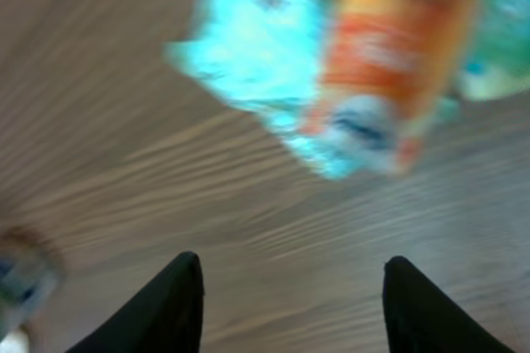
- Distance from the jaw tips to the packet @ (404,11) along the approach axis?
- 0.084 m.
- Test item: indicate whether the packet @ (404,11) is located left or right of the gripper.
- Right.
